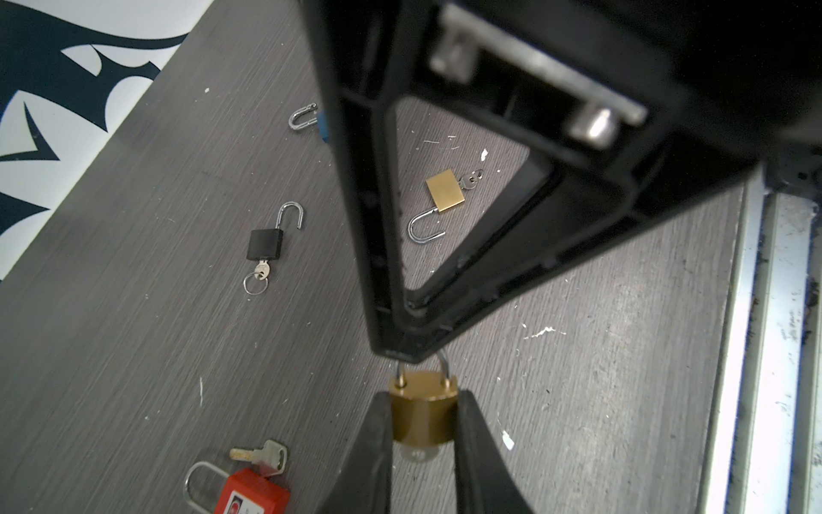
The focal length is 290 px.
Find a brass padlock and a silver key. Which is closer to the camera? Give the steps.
Brass padlock: pixel (424, 391), depth ≈ 8.6 cm
Silver key: pixel (269, 457), depth ≈ 23.5 cm
Depths: 8.6 < 23.5
Closer to the camera: brass padlock
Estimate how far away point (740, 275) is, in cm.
21.8
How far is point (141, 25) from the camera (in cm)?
42.8
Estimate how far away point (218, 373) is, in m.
0.267
